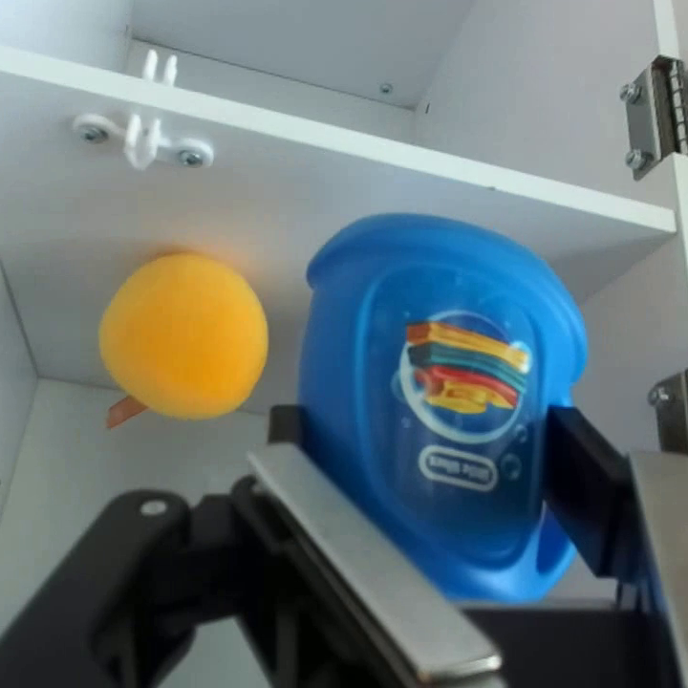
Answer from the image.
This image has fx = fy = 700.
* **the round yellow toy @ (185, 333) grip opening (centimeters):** 6.4
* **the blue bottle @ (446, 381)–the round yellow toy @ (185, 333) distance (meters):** 0.133
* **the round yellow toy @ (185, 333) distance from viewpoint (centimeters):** 25.5
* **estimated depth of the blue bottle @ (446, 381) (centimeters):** 14.4
